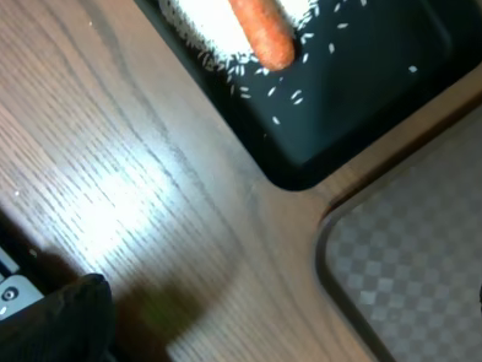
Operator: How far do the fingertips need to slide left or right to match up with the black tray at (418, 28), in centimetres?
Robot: 9.6 centimetres right.
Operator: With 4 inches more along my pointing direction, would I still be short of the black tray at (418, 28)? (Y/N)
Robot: Y.
